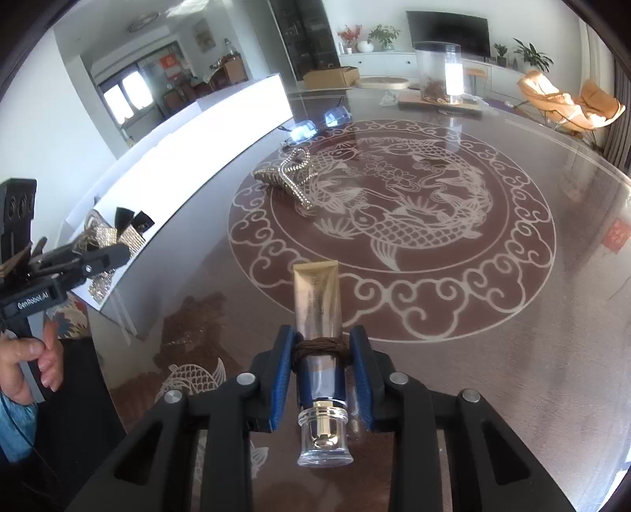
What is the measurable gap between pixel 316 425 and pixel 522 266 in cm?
18.1

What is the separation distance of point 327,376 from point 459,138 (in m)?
0.335

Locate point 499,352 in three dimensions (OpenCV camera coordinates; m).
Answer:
(0.113, 0.052, 0.116)

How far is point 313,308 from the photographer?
4.77 inches

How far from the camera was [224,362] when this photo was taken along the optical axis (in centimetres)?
15.8

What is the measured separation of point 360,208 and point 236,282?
128 mm

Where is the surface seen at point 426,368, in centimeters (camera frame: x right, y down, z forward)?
(6.3, 5.8, 12.6)

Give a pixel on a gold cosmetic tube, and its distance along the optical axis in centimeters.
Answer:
[316, 299], 12.4 centimeters

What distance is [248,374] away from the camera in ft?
0.255

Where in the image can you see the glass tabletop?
(493,315)

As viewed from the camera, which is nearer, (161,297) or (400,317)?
(400,317)

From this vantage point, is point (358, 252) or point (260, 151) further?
point (260, 151)

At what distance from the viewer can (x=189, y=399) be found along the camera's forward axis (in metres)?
0.066

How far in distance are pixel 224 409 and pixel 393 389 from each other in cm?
5.4

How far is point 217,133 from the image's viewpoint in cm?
30.8

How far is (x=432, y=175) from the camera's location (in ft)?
0.723

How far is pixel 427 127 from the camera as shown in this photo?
0.937 feet

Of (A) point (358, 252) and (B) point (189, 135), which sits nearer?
(A) point (358, 252)

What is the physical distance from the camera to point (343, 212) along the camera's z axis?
8.48 inches
